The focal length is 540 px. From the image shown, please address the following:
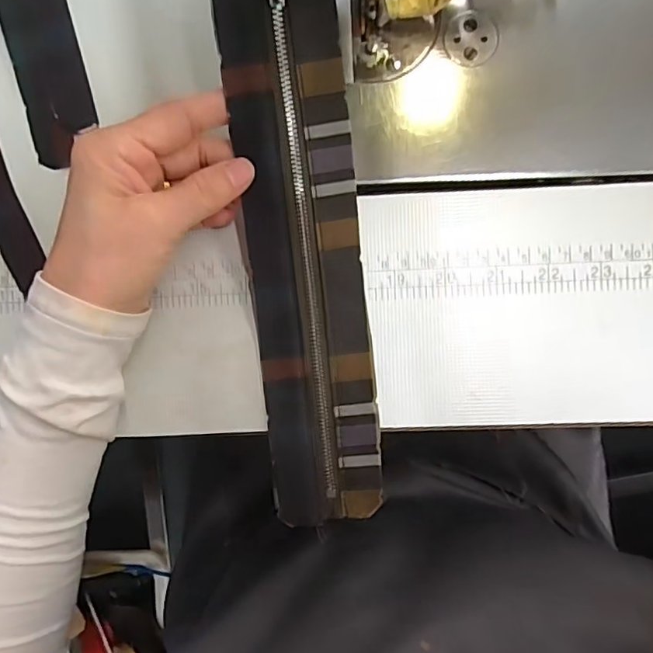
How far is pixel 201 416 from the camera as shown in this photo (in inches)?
10.69

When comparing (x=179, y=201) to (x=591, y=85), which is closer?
(x=179, y=201)

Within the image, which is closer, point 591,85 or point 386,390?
point 386,390

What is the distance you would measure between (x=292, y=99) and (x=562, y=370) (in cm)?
18.6

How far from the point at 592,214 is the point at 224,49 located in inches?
7.58

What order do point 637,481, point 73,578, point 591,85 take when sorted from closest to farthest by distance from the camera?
point 73,578 → point 591,85 → point 637,481

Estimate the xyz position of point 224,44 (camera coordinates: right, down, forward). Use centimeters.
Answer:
(-4.3, -11.7, 22.8)

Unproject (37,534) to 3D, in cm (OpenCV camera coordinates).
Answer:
(-13.4, 9.6, 23.3)

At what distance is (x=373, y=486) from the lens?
0.893 feet

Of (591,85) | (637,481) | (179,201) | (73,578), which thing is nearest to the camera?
(179,201)

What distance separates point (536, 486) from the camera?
42.8 centimetres

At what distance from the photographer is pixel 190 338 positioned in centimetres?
27.7

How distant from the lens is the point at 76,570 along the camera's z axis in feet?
0.860

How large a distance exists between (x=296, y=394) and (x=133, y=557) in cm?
70.8

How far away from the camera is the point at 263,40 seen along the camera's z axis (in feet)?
0.765

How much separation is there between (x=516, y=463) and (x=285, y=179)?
303mm

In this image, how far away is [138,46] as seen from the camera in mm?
286

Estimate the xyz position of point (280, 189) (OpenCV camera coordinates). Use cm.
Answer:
(-2.3, -6.4, 25.8)

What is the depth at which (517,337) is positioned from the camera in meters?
0.281

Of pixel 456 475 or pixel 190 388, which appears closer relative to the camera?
pixel 190 388

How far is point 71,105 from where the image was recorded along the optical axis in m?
0.278

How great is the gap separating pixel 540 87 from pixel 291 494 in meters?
0.341
